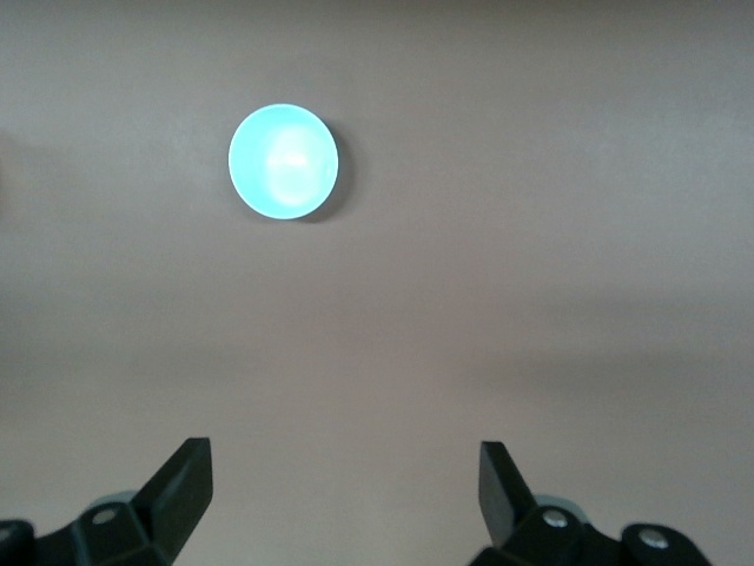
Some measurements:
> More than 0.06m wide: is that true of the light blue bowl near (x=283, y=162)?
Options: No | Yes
Yes
